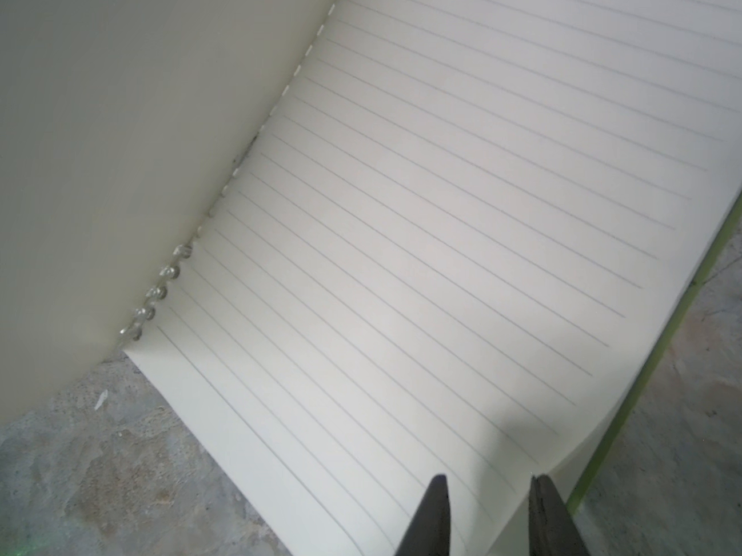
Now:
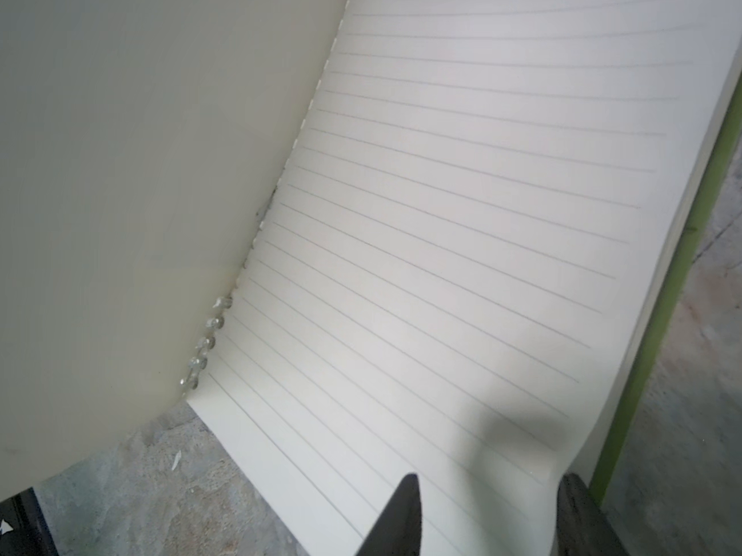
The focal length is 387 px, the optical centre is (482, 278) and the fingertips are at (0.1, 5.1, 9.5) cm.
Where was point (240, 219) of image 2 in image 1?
[215, 166]
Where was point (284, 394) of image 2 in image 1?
[249, 360]
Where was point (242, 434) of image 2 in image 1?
[191, 390]
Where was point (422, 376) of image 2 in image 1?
[414, 372]
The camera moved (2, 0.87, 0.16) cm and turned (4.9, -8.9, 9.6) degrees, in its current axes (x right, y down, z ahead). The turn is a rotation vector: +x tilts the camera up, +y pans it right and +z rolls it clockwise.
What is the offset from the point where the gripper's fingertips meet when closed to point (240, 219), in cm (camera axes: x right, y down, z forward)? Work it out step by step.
Same point in image 1: (215, 166)
Lens distortion: small
Without the rotation = (215, 166) rotated by (-4.9, 8.9, -9.6) degrees = (288, 245)
Shift in x = 288 − 240 = 48 px
Pixels from centre = 288 − 482 = -194 px
Depth = (focal length × move right − pixels from centre × move ahead) ÷ shift = (387 × 2 − (-194) × 0.16) ÷ 48 = (774 − (-31.04)) ÷ 48 = 805.04 ÷ 48 = 16.8 cm
Right of the camera ≈ -10.6 cm
Down from the camera ≈ -2.4 cm
From the fingertips = (right, down, depth) − fingertips = (-10.6, -2.4, 16.8) − (0.1, 5.1, 9.5) = (-10.7, -7.5, 7.3) cm
Would closing now pinch that exact spot? no
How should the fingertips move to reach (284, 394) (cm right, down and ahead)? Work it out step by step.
Same point in image 1: (249, 360)
Lens distortion: small
Without the rotation = (249, 360) rotated by (-4.9, 8.9, -9.6) degrees = (338, 419)
Shift in x = 338 − 284 = 54 px
Pixels from centre = 338 − 482 = -144 px
Depth = (focal length × move right − pixels from centre × move ahead) ÷ shift = (387 × 2 − (-144) × 0.16) ÷ 54 = (774 − (-23.04)) ÷ 54 = 797.04 ÷ 54 = 14.8 cm
Right of the camera ≈ -7.6 cm
Down from the camera ≈ 4.1 cm
From the fingertips = (right, down, depth) − fingertips = (-7.6, 4.1, 14.8) − (0.1, 5.1, 9.5) = (-7.7, -1.0, 5.3) cm
Would closing now pinch that exact spot? no
